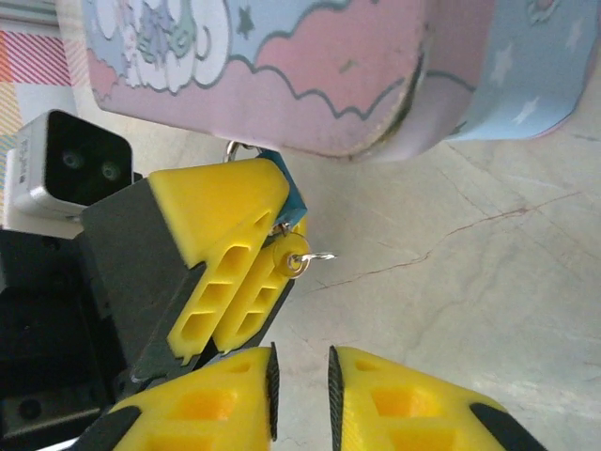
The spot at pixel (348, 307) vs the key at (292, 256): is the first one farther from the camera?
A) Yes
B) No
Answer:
A)
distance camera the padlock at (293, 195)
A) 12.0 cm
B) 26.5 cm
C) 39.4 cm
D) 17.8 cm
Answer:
A)
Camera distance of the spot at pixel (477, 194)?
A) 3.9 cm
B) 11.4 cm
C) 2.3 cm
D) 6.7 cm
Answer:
B)
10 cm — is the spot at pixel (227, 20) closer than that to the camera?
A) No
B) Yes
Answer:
B)
